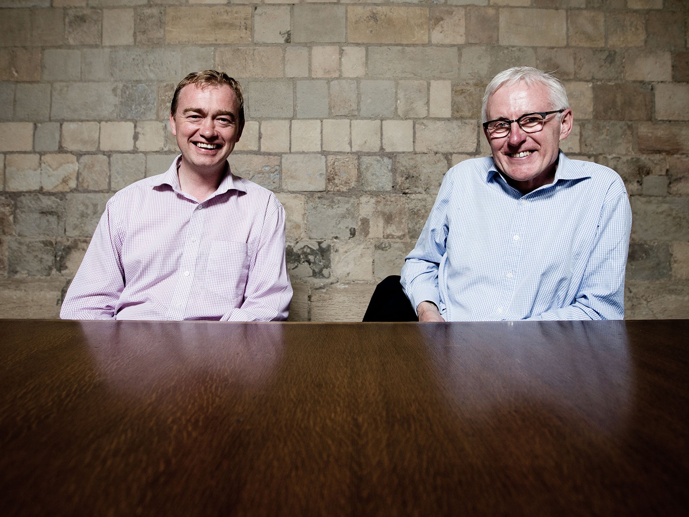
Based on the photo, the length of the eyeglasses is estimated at one hundred fifty-one millimetres.
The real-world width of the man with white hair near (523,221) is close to four hundred forty-nine millimetres.
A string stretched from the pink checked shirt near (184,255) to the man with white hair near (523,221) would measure six hundred thirty-two millimetres.
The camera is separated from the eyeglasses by one thousand forty-four millimetres.
